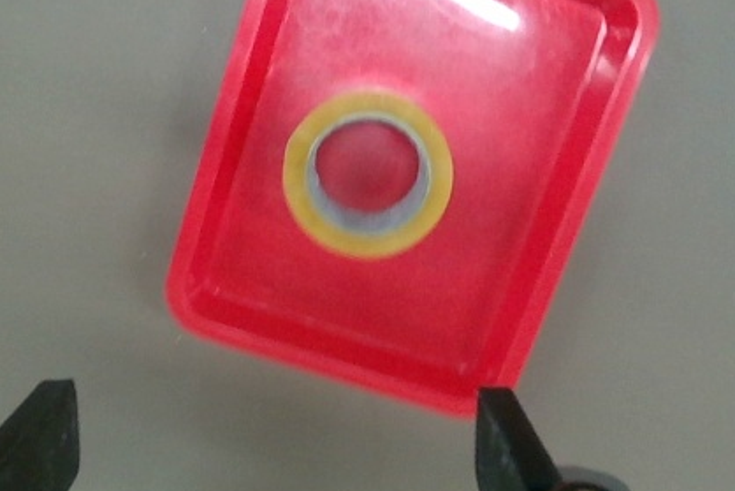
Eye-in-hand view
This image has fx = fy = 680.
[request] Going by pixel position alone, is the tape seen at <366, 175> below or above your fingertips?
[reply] In the photo, the tape seen at <366, 175> is above the fingertips.
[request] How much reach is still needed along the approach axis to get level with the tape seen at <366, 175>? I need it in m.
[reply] Something like 0.338 meters.
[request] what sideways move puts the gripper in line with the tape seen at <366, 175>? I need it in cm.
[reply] Just about 4.2 centimeters right.
